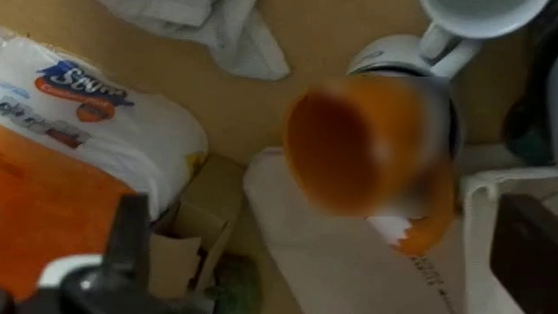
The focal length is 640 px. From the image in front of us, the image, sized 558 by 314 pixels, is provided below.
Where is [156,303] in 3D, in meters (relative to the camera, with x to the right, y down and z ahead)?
(-0.020, 0.024, 0.103)

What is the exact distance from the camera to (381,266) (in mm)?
576

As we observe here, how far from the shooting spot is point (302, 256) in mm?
577

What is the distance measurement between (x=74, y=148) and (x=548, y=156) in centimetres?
33.8

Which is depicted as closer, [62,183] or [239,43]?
[62,183]

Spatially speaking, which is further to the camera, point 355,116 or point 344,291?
point 344,291

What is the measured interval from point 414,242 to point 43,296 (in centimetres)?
31.4

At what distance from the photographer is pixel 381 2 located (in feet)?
1.65

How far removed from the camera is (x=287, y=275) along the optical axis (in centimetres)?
58.9

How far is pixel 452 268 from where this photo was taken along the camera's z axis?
22.05 inches

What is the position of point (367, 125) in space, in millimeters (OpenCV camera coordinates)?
(50, -18, 376)

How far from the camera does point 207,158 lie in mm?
587

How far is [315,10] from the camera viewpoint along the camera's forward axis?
1.697 ft

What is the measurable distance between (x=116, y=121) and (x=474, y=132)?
29.0 centimetres

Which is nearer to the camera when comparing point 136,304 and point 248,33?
point 136,304

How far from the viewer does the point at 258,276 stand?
633 millimetres

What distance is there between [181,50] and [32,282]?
26.2cm
